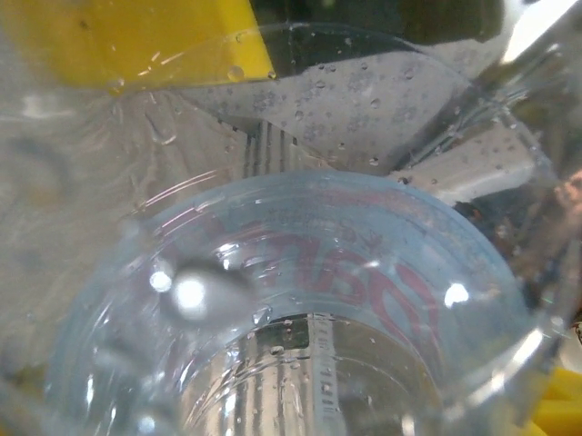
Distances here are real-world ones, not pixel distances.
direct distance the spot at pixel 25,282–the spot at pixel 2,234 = 5cm
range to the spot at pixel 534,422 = 6cm
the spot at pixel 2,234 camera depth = 31cm
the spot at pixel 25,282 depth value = 30cm
